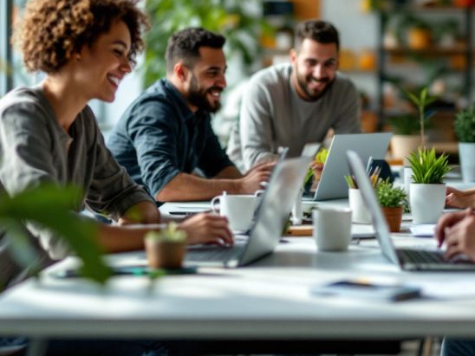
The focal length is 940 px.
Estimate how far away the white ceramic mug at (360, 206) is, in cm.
244.9
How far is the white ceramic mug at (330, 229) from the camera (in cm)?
197.3
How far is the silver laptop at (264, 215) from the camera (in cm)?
184.7
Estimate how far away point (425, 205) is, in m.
2.400
